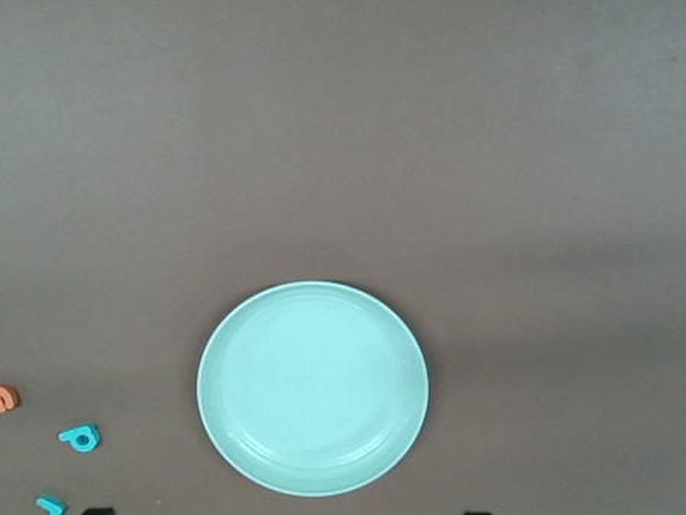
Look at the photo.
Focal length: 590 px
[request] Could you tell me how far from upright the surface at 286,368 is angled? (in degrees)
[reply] Approx. 89°.
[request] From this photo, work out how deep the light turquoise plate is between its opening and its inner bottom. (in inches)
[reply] Approx. 0.7 inches.
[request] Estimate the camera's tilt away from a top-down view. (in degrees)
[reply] Approx. 10°.
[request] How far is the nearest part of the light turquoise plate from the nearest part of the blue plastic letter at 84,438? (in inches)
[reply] Approx. 4.1 inches.
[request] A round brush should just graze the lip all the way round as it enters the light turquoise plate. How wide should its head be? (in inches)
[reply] Approx. 7.3 inches.
